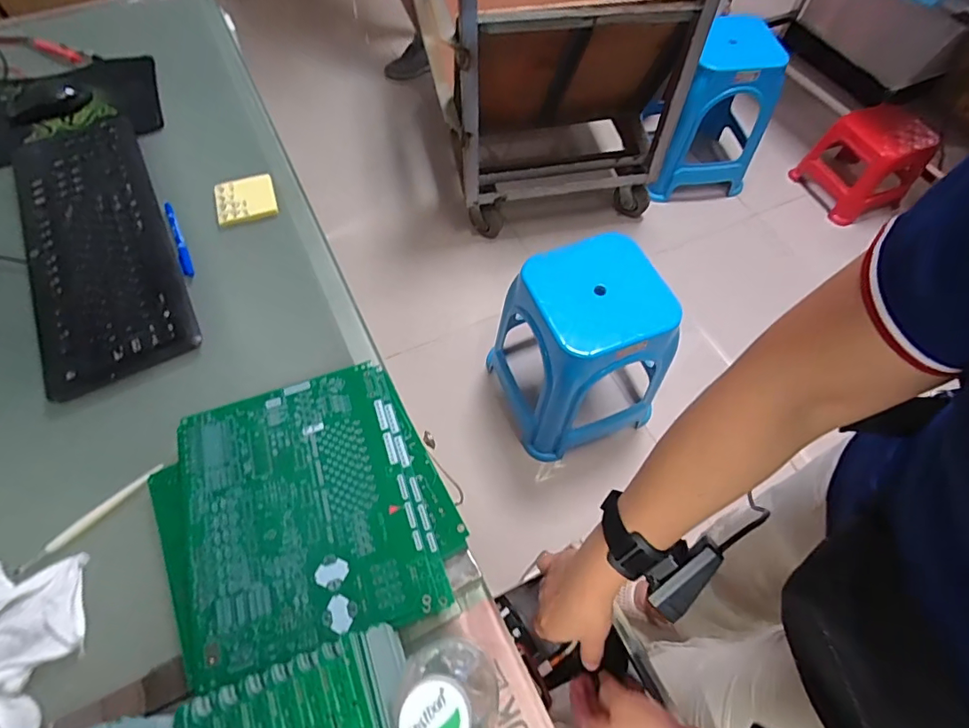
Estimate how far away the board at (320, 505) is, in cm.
46.6
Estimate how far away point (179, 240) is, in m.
0.641
